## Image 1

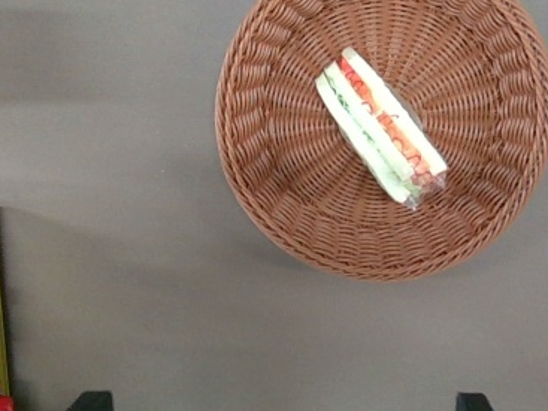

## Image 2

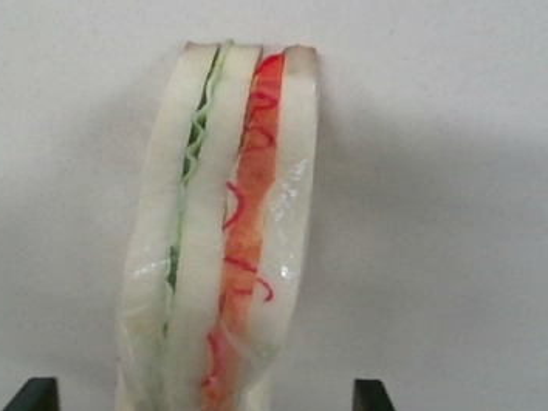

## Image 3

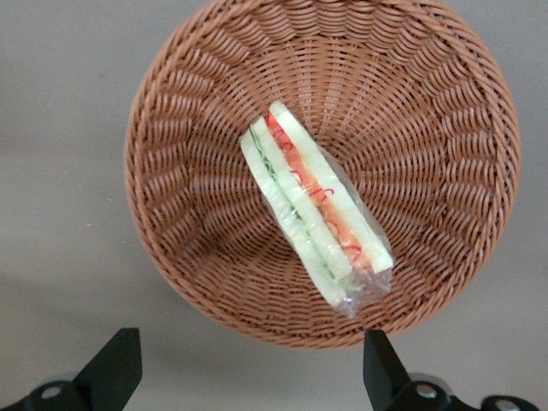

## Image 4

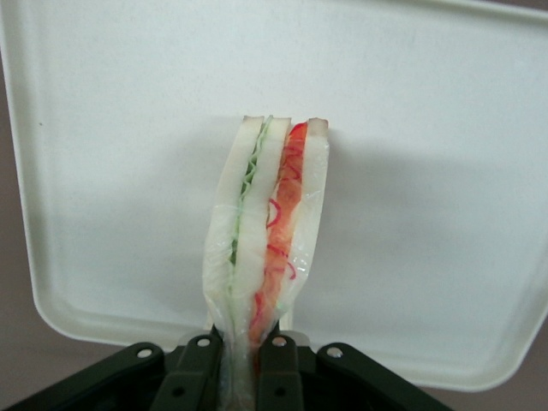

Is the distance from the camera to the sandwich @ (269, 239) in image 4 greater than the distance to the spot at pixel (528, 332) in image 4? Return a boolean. False
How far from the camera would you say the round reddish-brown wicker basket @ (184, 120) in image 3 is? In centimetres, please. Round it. 31 centimetres
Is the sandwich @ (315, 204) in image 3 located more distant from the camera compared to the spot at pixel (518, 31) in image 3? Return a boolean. False
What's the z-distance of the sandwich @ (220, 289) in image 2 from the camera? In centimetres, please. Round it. 15 centimetres
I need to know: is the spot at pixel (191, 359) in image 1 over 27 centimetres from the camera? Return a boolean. True
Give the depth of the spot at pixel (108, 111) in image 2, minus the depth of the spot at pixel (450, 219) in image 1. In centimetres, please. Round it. -33 centimetres
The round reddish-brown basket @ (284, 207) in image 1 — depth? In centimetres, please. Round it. 55 centimetres
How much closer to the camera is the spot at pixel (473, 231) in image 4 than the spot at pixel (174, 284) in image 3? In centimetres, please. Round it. 9 centimetres
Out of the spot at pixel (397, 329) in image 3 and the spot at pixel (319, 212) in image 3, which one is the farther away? The spot at pixel (397, 329) in image 3
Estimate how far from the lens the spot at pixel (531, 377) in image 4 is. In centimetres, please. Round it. 28 centimetres
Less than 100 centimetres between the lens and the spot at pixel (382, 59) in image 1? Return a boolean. True
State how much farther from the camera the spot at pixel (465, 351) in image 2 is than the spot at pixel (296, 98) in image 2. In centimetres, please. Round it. 6 centimetres
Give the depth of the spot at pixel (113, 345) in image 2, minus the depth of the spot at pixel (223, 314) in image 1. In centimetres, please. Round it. -38 centimetres
